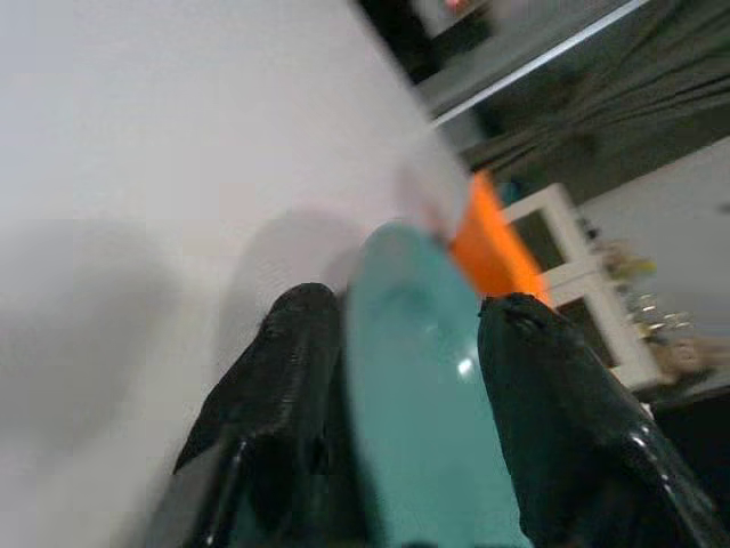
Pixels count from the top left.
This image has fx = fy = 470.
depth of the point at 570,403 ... 63 mm
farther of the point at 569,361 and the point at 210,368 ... the point at 210,368
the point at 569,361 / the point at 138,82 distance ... 154 mm
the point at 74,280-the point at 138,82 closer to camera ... the point at 74,280
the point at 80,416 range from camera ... 88 mm
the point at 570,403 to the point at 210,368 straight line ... 89 mm
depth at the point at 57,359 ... 89 mm
